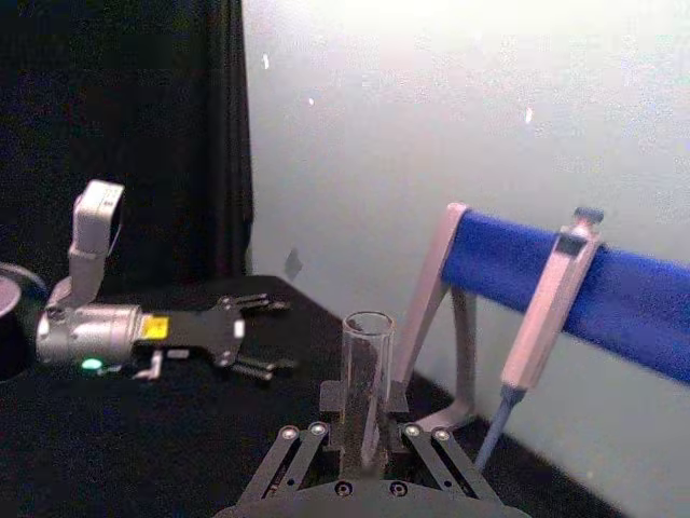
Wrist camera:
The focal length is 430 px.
- Does the surface at (x=135, y=56) appear closer to the camera than the surface at (x=595, y=172) in this picture? (yes/no)
- No.
- Does the surface at (x=352, y=151) appear closer to the camera than the surface at (x=86, y=342) in this picture? (yes/no)
- No.
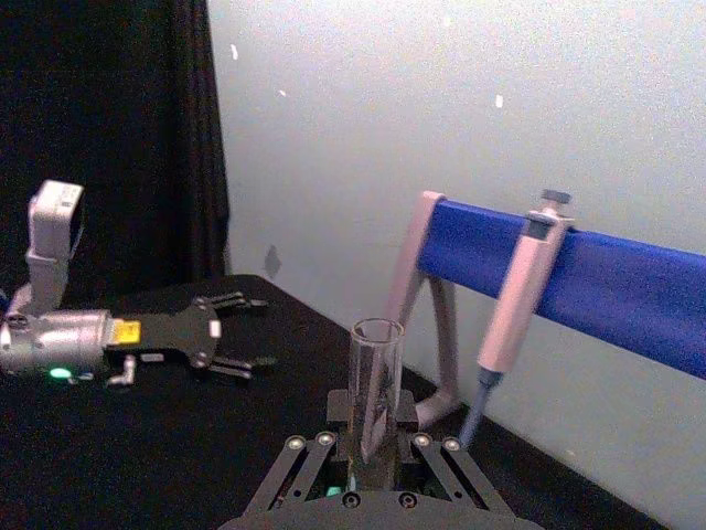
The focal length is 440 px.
- Does the surface at (x=425, y=182) appear closer to the camera than the surface at (x=63, y=488) in this picture? (yes/no)
- No.
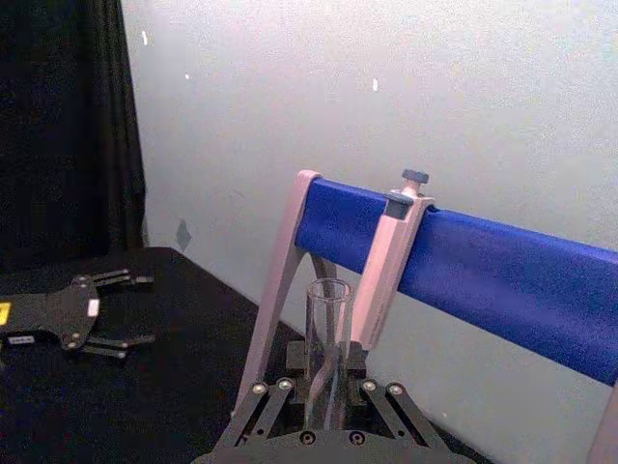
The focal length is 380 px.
- Does the surface at (x=126, y=190) appear closer to the camera than the surface at (x=181, y=359) in this picture? (yes/no)
- No.
